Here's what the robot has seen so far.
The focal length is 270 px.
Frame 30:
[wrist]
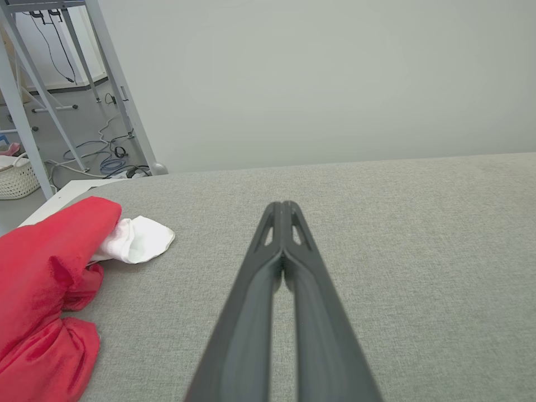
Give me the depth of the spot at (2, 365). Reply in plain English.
About 7.8 in.
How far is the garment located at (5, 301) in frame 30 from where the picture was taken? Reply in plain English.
The depth is 8.4 in.
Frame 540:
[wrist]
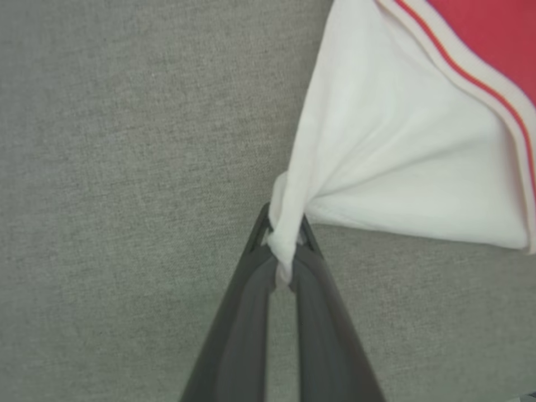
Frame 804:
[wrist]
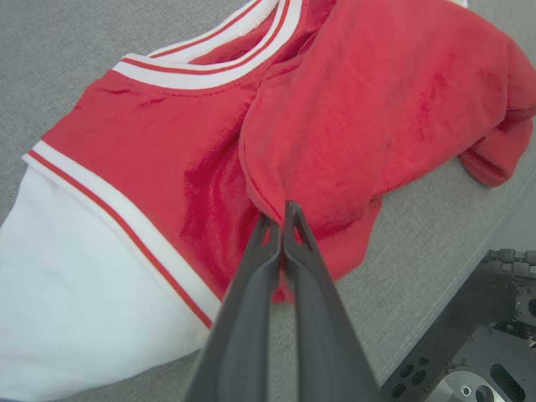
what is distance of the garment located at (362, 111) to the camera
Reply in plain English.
The garment located at (362, 111) sits about 5.5 in away.
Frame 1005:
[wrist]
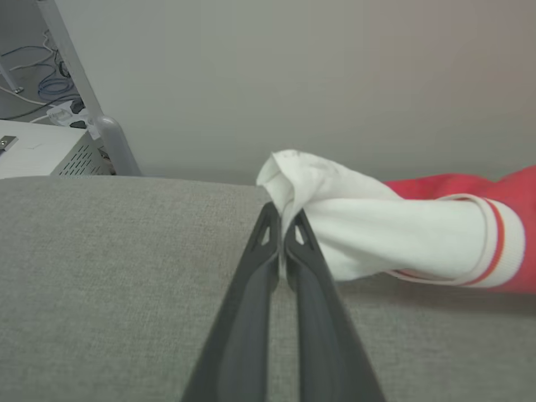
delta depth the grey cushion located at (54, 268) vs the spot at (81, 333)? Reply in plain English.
The gap is 0.9 in.
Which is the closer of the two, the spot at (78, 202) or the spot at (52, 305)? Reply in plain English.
The spot at (52, 305) is the nearer one.
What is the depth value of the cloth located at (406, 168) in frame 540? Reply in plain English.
4.8 in or so.
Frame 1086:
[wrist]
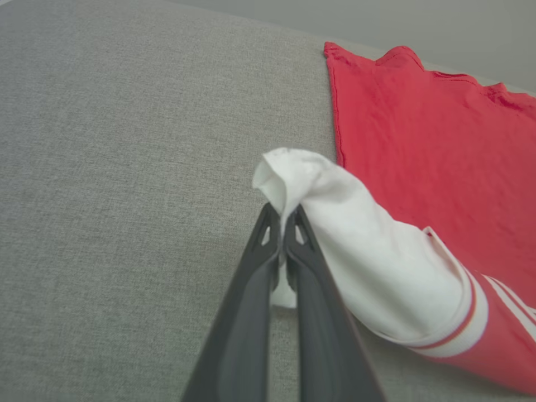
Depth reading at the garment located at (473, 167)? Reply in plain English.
It's roughly 10.1 in from the lens.
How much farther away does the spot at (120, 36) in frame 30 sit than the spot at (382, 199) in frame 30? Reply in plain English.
Roughly 8.1 in farther from the camera.
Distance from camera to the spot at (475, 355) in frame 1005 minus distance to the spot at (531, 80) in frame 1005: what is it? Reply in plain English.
I'd say -5.5 in.
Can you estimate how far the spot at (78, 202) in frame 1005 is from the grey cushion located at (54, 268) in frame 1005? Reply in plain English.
About 2.3 in.
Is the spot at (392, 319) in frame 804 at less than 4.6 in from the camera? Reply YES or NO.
NO.
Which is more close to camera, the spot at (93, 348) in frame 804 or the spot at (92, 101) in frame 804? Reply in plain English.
The spot at (93, 348) in frame 804 is nearer.
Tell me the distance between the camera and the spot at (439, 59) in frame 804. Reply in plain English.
Somewhere near 6.3 in.
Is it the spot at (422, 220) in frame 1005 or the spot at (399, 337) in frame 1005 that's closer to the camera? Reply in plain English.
The spot at (422, 220) in frame 1005 is closer to the camera.
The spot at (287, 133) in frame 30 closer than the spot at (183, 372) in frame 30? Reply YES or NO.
NO.
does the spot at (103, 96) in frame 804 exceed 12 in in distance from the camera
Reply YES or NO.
NO.
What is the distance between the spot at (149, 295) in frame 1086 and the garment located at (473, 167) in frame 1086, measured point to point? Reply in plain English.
Just about 11.7 in.
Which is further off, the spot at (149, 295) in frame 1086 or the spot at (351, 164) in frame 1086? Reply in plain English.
The more distant is the spot at (351, 164) in frame 1086.
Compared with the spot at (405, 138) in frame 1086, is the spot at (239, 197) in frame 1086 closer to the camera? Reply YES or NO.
YES.
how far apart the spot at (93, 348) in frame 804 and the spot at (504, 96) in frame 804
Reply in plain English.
Close to 11.3 in.
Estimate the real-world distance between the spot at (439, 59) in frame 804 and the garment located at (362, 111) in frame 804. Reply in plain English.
About 2.7 in apart.
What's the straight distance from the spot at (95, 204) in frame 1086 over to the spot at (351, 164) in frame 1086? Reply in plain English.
Close to 7.5 in.
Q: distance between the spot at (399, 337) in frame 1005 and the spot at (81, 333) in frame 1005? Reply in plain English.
Roughly 7.0 in in a straight line.
